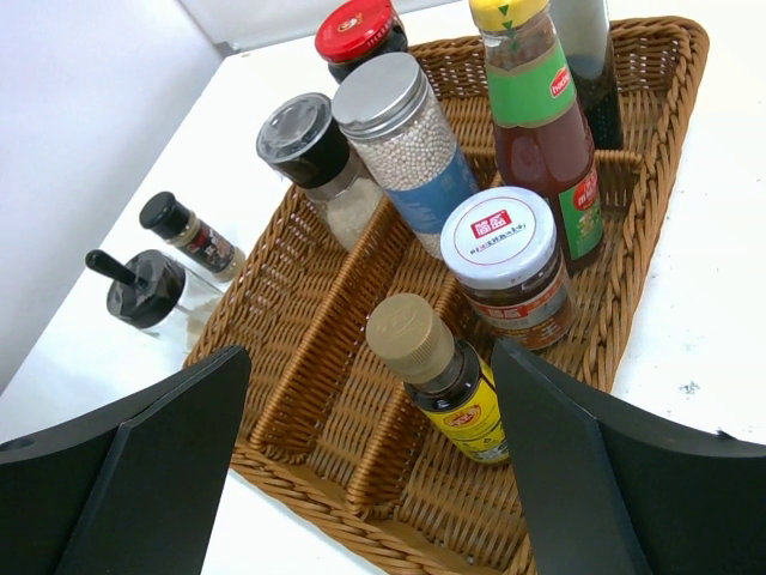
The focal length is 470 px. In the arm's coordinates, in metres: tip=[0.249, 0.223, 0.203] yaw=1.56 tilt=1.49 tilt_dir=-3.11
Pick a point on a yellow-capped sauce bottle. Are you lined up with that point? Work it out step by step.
Yellow-capped sauce bottle: pixel (448, 380)
Where the gripper would land if lowered straight down: (477, 446)
Offset right in the picture ≈ 0.006 m (as if seen from straight overhead; perspective puts the point's pixel left of the landing spot)
Offset up in the picture ≈ 0.011 m
Picture right, in the arm's axes = (cos(yaw), sin(yaw)) = (cos(1.56), sin(1.56)) = (0.011, 1.000)
Picture up, in the arm's axes = (-sin(yaw), cos(yaw)) = (-1.000, 0.011)
Move = offset right × picture right + offset up × picture up = 0.006 × (0.011, 1.000) + 0.011 × (-1.000, 0.011) = (-0.011, 0.006) m
Target = tip + move = (0.249, 0.223) + (-0.011, 0.006) = (0.238, 0.229) m
Length of the move = √((-0.011)² + 0.006²) = 0.013 m
Lined up (within 0.02 m)? 0.013 < 0.02, so yes
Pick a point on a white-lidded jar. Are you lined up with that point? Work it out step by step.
White-lidded jar: pixel (500, 250)
Where the gripper would land if lowered straight down: (477, 446)
Offset right in the picture ≈ 0.033 m
Offset up in the picture ≈ 0.086 m
Picture right, in the arm's axes = (cos(yaw), sin(yaw)) = (cos(1.56), sin(1.56)) = (0.011, 1.000)
Picture up, in the arm's axes = (-sin(yaw), cos(yaw)) = (-1.000, 0.011)
Move = offset right × picture right + offset up × picture up = 0.033 × (0.011, 1.000) + 0.086 × (-1.000, 0.011) = (-0.086, 0.034) m
Target = tip + move = (0.249, 0.223) + (-0.086, 0.034) = (0.163, 0.257) m
Length of the move = √((-0.086)² + 0.034²) = 0.092 m
Lined up (within 0.02 m)? 0.092 ≥ 0.02, so no
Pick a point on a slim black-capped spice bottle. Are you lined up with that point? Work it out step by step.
Slim black-capped spice bottle: pixel (165, 216)
Where the gripper would land if lowered straight down: (477, 446)
Offset right in the picture ≈ -0.250 m
Offset up in the picture ≈ 0.229 m
Picture right, in the arm's axes = (cos(yaw), sin(yaw)) = (cos(1.56), sin(1.56)) = (0.011, 1.000)
Picture up, in the arm's axes = (-sin(yaw), cos(yaw)) = (-1.000, 0.011)
Move = offset right × picture right + offset up × picture up = -0.250 × (0.011, 1.000) + 0.229 × (-1.000, 0.011) = (-0.232, -0.247) m
Target = tip + move = (0.249, 0.223) + (-0.232, -0.247) = (0.017, -0.024) m
Length of the move = √((-0.232)² + (-0.247)²) = 0.339 m
Lined up (within 0.02 m)? 0.339 ≥ 0.02, so no
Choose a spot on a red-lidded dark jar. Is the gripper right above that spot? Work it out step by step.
Red-lidded dark jar: pixel (363, 30)
Where the gripper would land if lowered straight down: (477, 446)
Offset right in the picture ≈ -0.025 m
Offset up in the picture ≈ 0.281 m
Picture right, in the arm's axes = (cos(yaw), sin(yaw)) = (cos(1.56), sin(1.56)) = (0.011, 1.000)
Picture up, in the arm's axes = (-sin(yaw), cos(yaw)) = (-1.000, 0.011)
Move = offset right × picture right + offset up × picture up = -0.025 × (0.011, 1.000) + 0.281 × (-1.000, 0.011) = (-0.281, -0.022) m
Target = tip + move = (0.249, 0.223) + (-0.281, -0.022) = (-0.032, 0.201) m
Length of the move = √((-0.281)² + (-0.022)²) = 0.282 m
Lined up (within 0.02 m)? 0.282 ≥ 0.02, so no
